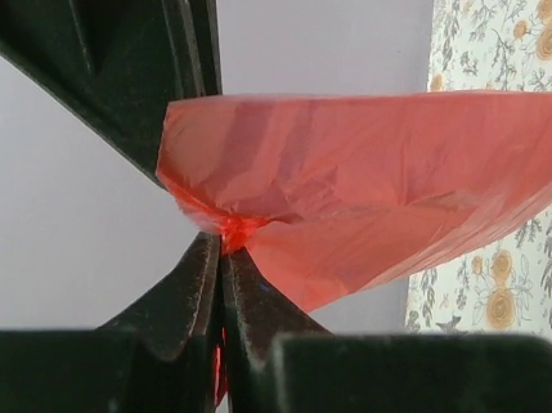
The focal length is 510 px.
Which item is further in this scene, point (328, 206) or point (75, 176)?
point (75, 176)

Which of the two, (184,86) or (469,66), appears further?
(469,66)

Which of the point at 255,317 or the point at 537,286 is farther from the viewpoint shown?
the point at 537,286

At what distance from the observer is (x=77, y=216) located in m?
0.62

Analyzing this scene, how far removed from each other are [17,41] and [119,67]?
0.080 ft

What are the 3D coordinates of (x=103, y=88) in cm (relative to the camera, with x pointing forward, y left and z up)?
(11.2, 4.0, 2.7)

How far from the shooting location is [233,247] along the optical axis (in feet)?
0.41

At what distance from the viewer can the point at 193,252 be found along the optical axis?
120mm

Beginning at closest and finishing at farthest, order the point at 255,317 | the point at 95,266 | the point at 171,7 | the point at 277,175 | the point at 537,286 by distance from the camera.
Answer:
the point at 255,317 → the point at 171,7 → the point at 277,175 → the point at 537,286 → the point at 95,266

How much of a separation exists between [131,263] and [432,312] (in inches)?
14.54

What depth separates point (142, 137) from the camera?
11.4 centimetres

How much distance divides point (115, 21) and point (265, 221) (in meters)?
0.07

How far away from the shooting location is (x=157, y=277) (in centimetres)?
63.6

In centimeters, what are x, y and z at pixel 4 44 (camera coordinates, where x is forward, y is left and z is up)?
(10.8, 6.2, 3.7)

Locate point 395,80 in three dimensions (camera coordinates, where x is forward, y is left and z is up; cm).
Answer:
(75.1, -17.4, 18.6)

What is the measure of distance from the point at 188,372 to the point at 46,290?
629 millimetres

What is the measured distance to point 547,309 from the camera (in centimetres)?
45.1

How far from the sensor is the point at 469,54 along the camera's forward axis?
63.6 cm

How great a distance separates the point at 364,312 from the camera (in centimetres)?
68.6

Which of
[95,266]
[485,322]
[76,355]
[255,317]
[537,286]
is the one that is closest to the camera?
[76,355]

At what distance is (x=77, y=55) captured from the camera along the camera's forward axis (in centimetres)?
11.1

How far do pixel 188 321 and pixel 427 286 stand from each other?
59.8 cm
